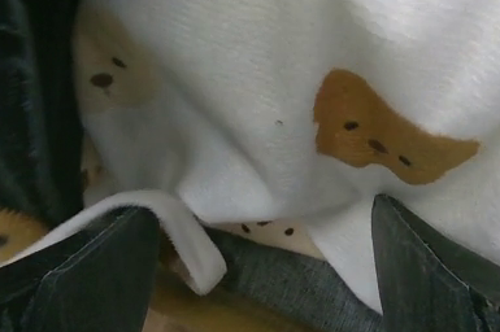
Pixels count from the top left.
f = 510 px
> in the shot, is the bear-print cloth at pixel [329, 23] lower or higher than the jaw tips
higher
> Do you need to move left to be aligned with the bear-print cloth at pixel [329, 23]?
no
